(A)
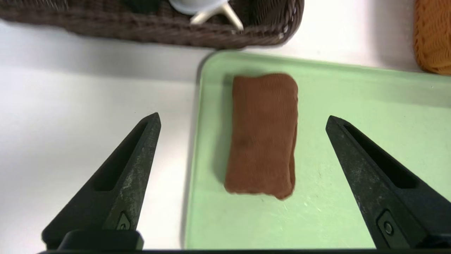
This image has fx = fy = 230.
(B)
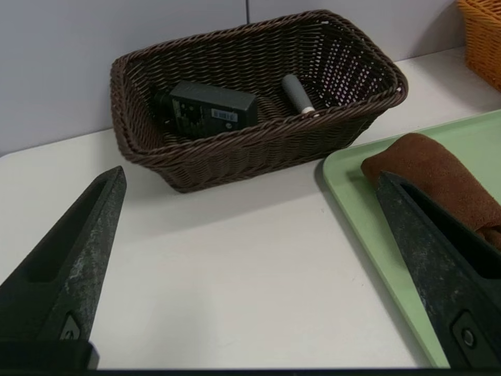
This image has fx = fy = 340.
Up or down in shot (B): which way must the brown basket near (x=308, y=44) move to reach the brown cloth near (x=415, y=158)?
Down
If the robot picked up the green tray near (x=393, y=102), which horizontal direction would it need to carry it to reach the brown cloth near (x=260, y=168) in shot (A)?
Left
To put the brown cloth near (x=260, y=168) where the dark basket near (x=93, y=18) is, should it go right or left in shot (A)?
Left
